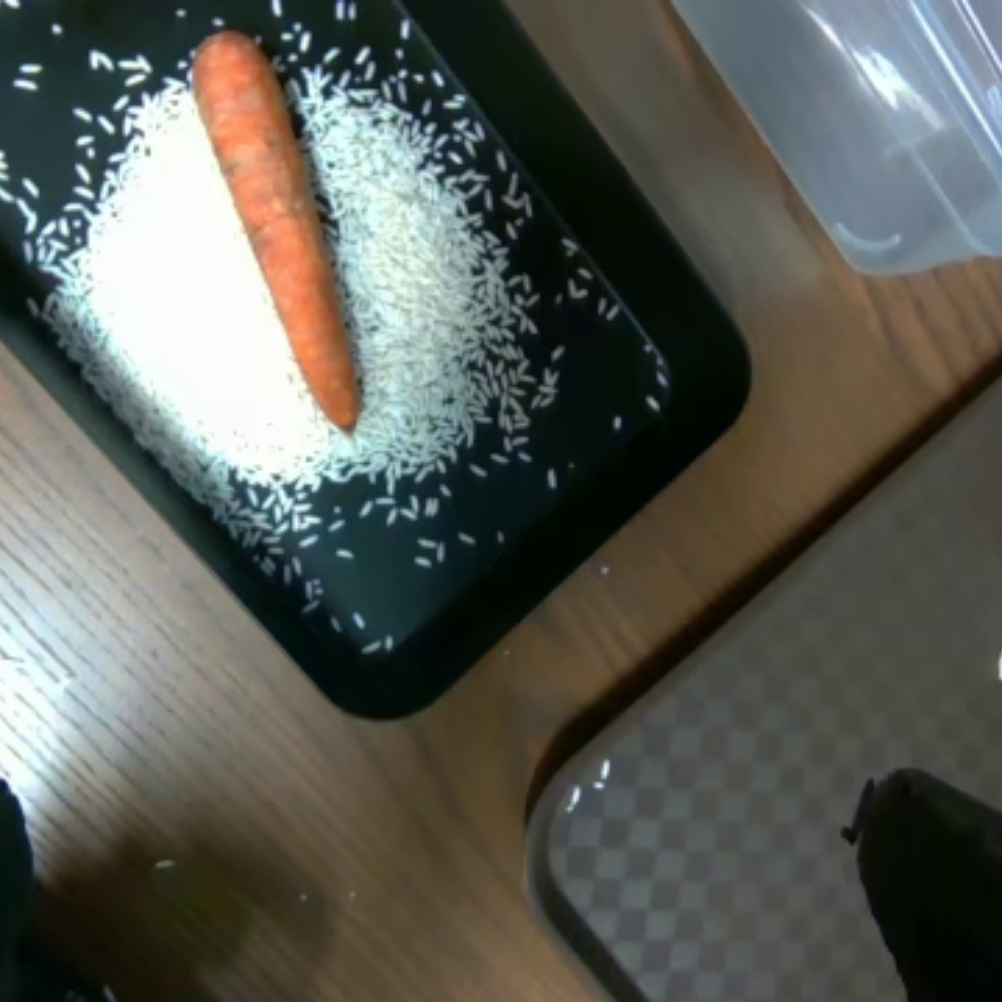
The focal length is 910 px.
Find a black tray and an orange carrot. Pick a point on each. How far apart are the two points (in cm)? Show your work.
Black tray: pixel (663, 352), depth ≈ 34.3 cm
Orange carrot: pixel (243, 109), depth ≈ 28.0 cm
Difference in the image plane ≈ 16.0 cm
Depth difference = 34.3 - 28.0 = 6.3 cm
Distance = √(difference in the image plane² + depth difference²) = √(16.0² + 6.3²) = 17.2 cm
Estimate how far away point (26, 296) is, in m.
0.290
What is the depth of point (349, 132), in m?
0.313
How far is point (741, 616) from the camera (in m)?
0.356
